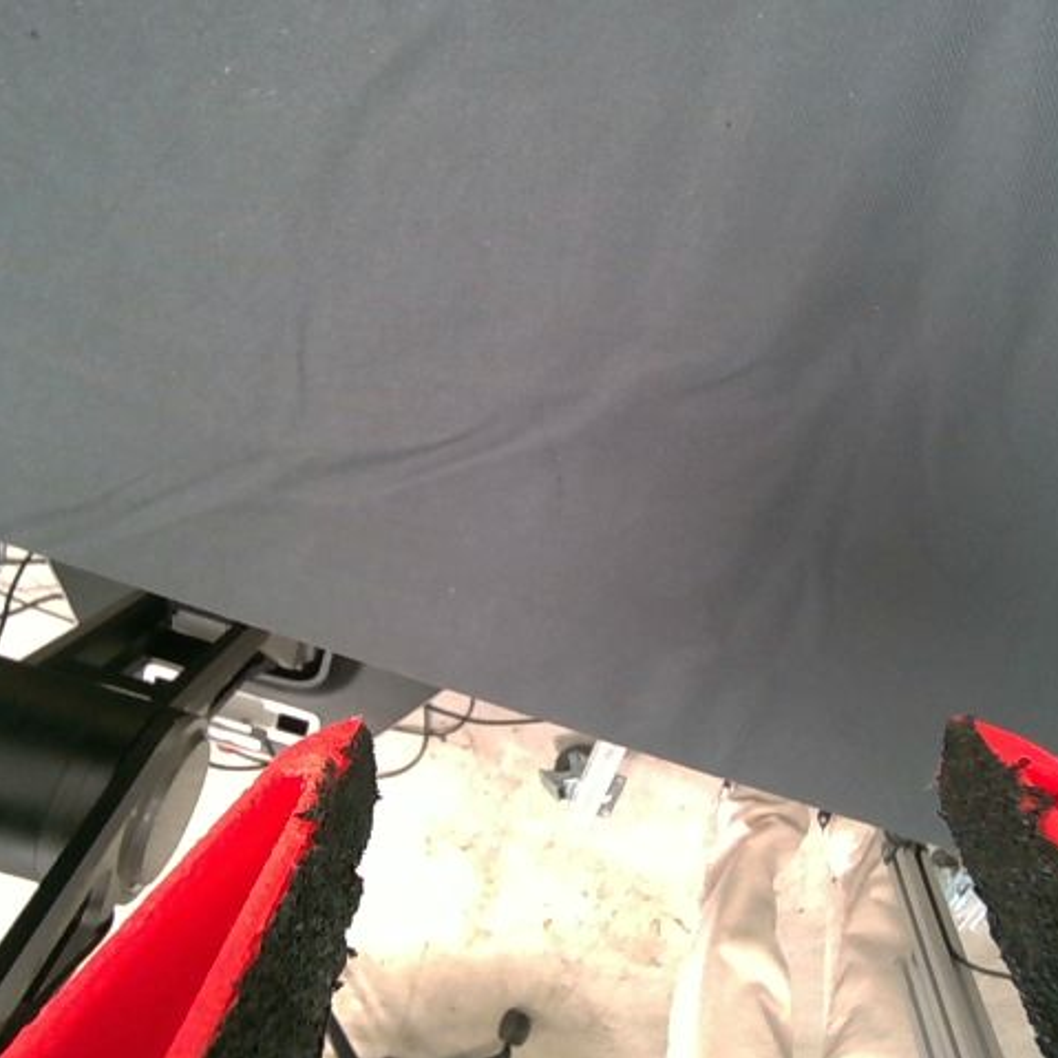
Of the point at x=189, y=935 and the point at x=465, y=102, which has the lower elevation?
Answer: The point at x=465, y=102.
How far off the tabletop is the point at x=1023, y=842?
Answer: 16.7 cm.
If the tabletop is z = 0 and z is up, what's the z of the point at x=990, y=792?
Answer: 15.9 cm.
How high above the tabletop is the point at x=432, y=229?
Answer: 0.0 cm.
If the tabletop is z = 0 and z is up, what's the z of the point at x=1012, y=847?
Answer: 16.5 cm.
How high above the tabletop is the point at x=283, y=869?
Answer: 17.6 cm.
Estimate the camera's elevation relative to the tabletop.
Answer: 22.7 cm.
